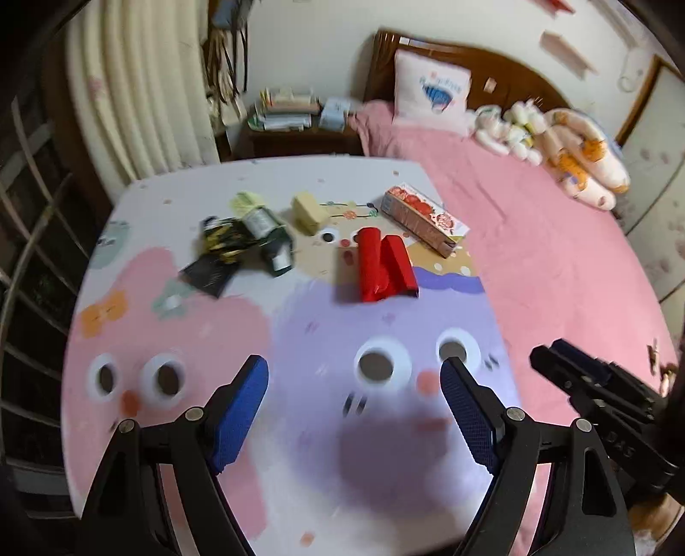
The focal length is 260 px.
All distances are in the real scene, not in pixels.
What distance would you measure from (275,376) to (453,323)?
0.792ft

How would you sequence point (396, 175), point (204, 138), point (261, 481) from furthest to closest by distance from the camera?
point (204, 138) → point (396, 175) → point (261, 481)

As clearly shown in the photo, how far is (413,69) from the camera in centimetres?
83.1

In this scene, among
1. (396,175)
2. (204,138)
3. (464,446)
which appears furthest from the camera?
(204,138)

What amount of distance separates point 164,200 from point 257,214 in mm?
295

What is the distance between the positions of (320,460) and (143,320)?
0.297 meters

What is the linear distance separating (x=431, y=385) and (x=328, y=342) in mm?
136

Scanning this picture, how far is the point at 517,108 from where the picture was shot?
1021 mm

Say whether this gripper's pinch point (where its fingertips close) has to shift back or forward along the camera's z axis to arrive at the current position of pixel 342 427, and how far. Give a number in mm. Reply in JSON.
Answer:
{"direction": "forward", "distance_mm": 129}

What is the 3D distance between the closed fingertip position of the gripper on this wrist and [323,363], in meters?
0.174

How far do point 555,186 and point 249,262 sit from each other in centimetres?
157.4

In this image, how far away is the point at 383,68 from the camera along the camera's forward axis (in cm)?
91.2

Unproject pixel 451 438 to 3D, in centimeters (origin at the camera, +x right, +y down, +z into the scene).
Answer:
(11.6, 17.4, 26.5)

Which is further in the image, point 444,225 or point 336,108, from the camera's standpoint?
point 336,108

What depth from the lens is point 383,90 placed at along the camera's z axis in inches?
40.15

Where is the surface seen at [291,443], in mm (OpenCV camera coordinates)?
(-67, 161, 242)

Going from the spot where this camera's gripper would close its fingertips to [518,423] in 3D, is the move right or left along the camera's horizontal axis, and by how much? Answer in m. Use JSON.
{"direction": "right", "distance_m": 0.059}

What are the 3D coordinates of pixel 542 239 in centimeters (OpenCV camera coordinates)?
(66.0, -18.7, 74.1)

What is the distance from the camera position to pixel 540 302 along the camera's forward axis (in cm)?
58.7

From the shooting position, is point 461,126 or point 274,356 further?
point 461,126

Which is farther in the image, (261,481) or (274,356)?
(274,356)

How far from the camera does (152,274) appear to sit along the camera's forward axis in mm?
315

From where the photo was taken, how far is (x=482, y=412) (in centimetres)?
8.1

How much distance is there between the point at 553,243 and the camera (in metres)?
0.747

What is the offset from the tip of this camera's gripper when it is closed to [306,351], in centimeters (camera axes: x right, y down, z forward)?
(-5.6, 3.4, 16.8)

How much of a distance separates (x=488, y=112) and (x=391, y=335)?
1468 millimetres

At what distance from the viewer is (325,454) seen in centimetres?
24.1
